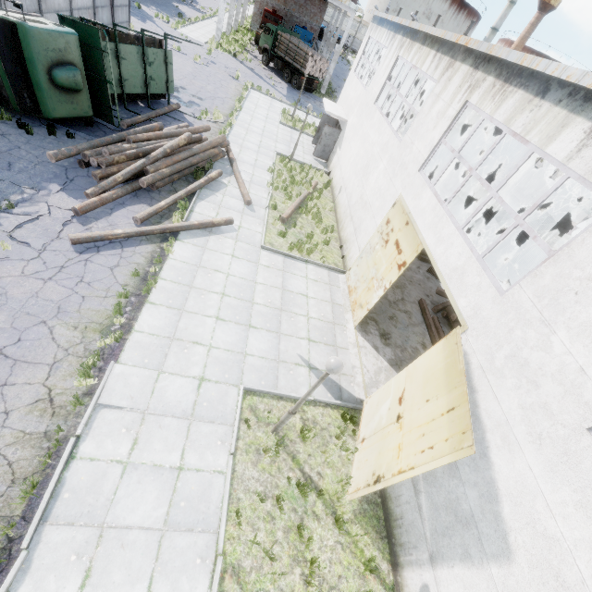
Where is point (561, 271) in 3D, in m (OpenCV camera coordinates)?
(4.21, -0.39, 4.71)

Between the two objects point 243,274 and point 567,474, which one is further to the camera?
point 243,274

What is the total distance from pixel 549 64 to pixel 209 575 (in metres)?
11.1

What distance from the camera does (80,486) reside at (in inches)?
213

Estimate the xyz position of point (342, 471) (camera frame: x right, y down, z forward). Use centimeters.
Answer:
(115, 433, 731)

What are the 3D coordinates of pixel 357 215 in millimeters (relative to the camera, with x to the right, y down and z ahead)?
(2747, -3573, 13219)

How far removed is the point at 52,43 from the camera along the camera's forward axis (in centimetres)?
1035

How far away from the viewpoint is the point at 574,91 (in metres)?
5.26

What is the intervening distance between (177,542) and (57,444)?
289 cm

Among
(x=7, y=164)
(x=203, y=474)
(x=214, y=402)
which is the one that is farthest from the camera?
(x=7, y=164)

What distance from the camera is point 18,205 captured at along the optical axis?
29.3 ft

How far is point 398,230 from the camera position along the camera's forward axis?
958 centimetres

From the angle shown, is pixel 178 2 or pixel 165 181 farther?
pixel 178 2

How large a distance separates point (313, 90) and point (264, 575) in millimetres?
40102

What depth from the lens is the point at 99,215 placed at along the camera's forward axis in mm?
9883

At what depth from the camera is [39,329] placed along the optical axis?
6.89m

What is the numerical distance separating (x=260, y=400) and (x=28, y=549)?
4688mm

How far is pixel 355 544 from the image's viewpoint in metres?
6.39

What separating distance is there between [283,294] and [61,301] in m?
6.34

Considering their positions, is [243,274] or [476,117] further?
[476,117]

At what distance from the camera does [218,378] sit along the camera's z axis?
770cm

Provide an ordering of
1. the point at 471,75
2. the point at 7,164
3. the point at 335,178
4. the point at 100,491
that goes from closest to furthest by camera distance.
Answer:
the point at 100,491
the point at 471,75
the point at 7,164
the point at 335,178

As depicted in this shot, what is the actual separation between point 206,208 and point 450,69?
970cm
